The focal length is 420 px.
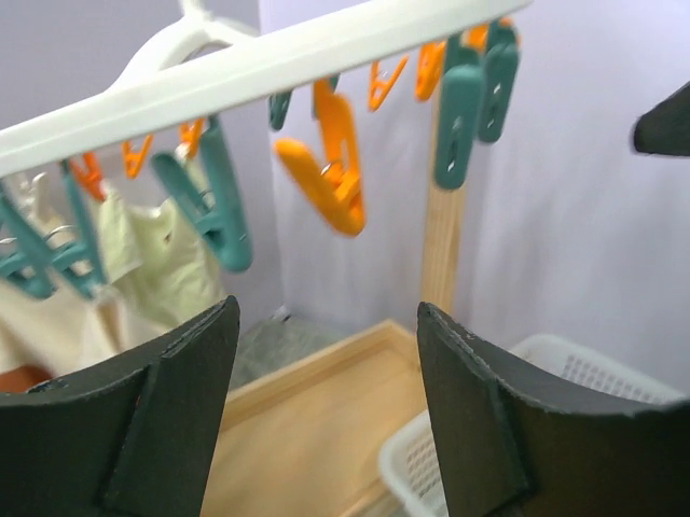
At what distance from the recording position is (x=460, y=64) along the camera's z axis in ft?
0.56

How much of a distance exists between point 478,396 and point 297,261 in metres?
0.75

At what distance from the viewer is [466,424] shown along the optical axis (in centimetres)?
9.1

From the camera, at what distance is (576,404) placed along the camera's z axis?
64 millimetres

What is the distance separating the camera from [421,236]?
2.216 feet

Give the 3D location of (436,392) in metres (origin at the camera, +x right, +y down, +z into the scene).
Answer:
(0.026, 0.037, 0.120)

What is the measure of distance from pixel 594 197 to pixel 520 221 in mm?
96

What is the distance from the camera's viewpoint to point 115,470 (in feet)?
0.23

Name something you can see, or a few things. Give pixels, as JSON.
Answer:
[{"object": "orange clip", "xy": [329, 173]}]

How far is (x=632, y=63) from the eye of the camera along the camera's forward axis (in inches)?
18.27

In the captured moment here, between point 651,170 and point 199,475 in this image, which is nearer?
point 199,475

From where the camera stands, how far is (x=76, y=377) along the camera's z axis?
0.08 metres

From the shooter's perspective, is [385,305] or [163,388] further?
[385,305]

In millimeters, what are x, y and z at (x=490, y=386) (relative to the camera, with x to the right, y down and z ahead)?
(27, 23, 78)

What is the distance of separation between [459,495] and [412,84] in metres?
0.58

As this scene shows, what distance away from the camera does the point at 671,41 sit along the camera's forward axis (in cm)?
44.1

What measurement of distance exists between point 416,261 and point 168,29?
509 mm

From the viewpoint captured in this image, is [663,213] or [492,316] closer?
[663,213]
